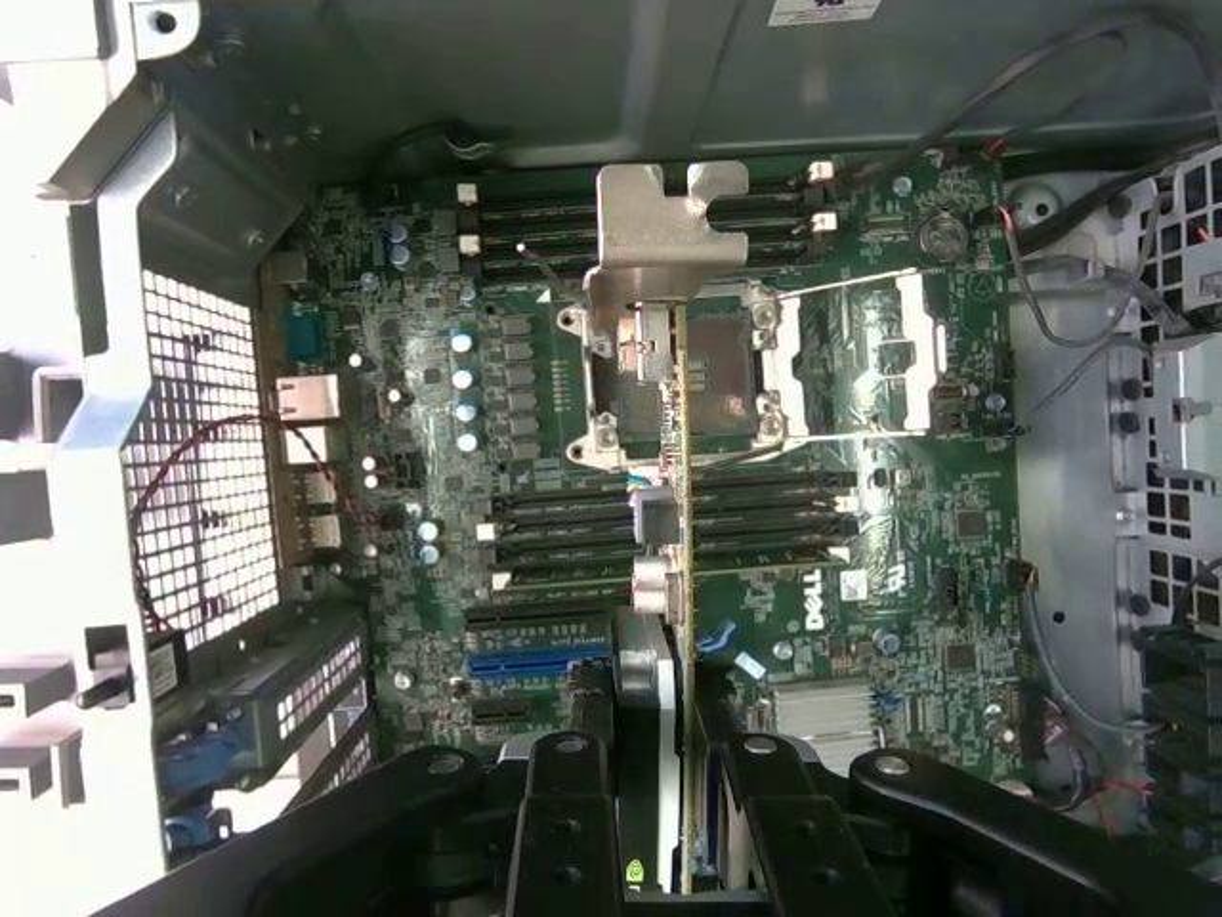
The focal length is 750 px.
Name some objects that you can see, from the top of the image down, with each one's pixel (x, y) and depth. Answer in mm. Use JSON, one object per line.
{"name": "green motherboard", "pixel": [489, 455], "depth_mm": 318}
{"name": "silver heatsink", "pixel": [837, 719], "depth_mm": 324}

